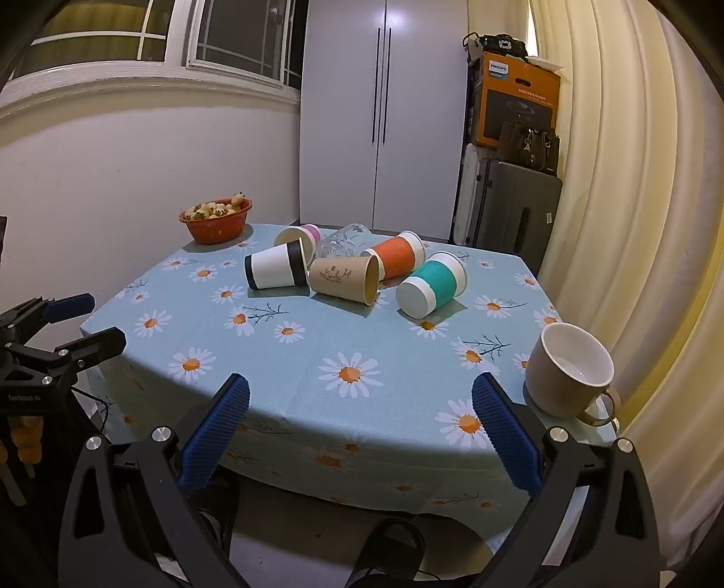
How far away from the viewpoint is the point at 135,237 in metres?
0.623

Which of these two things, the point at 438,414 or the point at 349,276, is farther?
the point at 349,276

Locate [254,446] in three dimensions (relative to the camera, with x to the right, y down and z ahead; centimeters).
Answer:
(-12.4, 17.4, 28.3)

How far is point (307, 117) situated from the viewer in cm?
144.6

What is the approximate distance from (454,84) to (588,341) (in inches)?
64.11

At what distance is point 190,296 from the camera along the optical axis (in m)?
0.394

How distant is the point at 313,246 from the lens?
463 millimetres

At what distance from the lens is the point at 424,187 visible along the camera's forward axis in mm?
1565

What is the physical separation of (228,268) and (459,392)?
0.436 metres

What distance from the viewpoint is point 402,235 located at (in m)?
0.456

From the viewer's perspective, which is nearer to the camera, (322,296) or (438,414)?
(438,414)

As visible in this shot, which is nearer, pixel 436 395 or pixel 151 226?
pixel 436 395

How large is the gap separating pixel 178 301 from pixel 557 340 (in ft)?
1.747

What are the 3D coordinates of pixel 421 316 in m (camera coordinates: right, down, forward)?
(0.083, 0.020, 0.361)

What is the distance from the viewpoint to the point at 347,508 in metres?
0.479

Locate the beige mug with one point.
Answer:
[567,370]

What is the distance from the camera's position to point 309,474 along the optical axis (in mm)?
298

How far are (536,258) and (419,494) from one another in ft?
4.120
